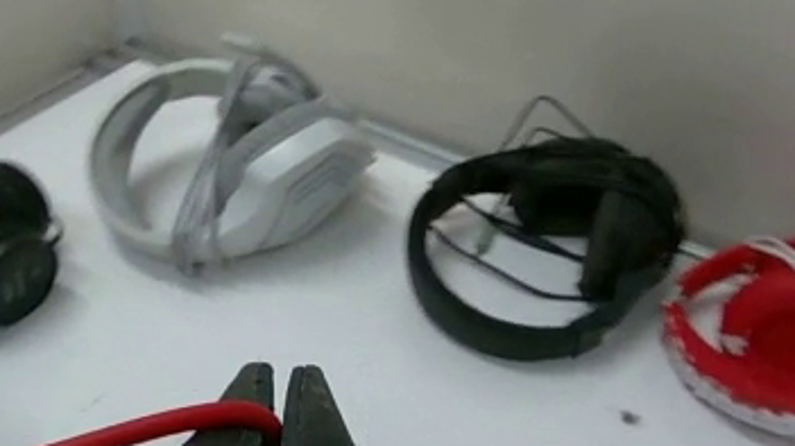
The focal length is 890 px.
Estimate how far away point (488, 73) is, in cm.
68.7
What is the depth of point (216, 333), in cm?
58.0
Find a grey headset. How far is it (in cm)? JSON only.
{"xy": [288, 155], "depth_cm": 57.3}
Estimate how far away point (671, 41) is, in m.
0.575
